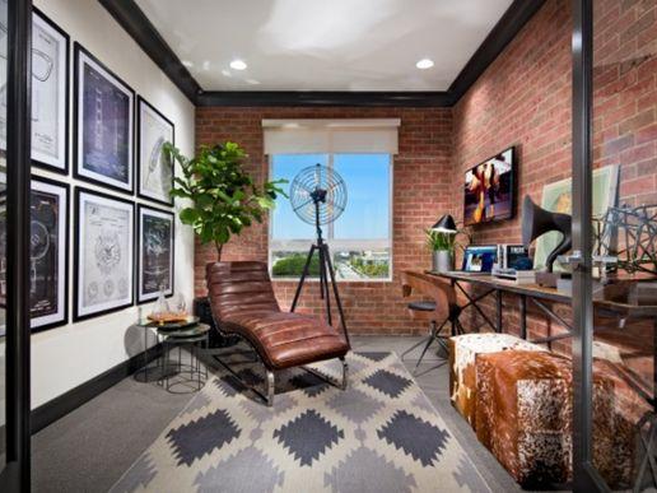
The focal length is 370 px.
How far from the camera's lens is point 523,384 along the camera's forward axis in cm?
159

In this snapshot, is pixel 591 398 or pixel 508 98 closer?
pixel 591 398

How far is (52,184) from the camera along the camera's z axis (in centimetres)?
203

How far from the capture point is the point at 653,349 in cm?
109

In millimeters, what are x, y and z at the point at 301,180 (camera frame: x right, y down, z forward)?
(-313, -738, 4130)

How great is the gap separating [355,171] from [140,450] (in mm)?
3463

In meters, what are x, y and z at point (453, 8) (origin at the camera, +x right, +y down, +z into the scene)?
(0.91, -1.73, 2.76)

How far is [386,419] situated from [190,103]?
3679 millimetres

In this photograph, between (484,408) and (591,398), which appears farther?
(484,408)

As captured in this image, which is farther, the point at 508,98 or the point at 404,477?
the point at 508,98

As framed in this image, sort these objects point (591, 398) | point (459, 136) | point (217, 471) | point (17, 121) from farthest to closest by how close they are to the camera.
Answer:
point (459, 136), point (217, 471), point (591, 398), point (17, 121)

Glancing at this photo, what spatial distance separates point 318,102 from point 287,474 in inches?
144

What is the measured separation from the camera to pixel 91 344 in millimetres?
2341

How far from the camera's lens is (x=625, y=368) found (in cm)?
125

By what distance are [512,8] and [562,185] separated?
4.55 feet

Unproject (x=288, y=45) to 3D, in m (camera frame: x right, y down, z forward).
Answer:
(-0.35, -1.73, 3.17)

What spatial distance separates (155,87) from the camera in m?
3.21

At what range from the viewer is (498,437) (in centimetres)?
172

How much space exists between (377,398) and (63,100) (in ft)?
8.72

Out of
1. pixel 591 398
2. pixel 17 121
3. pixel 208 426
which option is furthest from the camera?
pixel 208 426

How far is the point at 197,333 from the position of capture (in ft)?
8.59

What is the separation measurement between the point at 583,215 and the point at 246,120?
12.1 ft

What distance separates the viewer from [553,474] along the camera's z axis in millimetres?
1590
